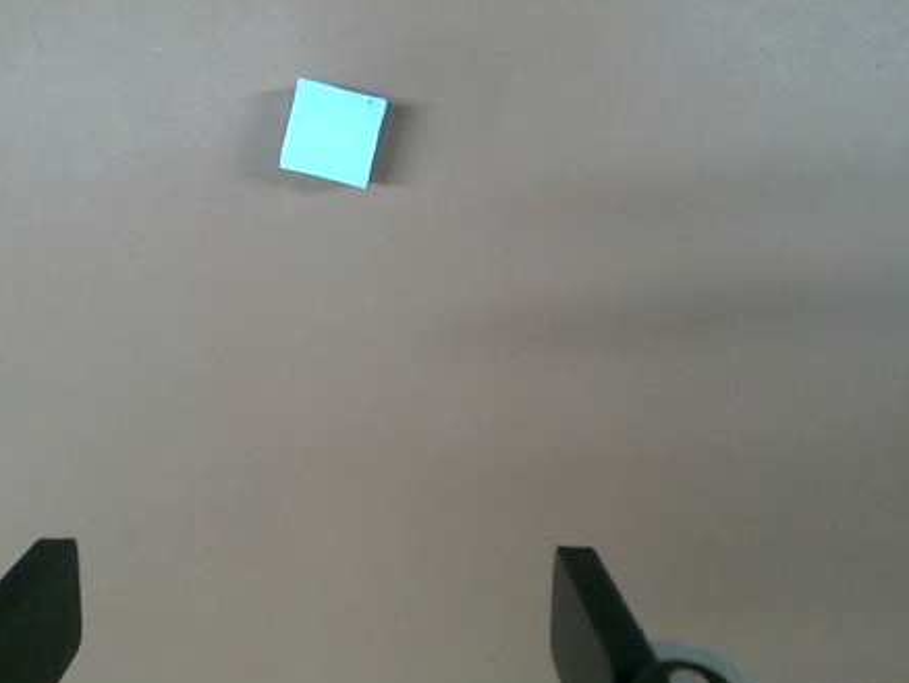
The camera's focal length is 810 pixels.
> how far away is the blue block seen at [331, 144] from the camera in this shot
52.5 cm
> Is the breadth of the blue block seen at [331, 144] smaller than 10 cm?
Yes
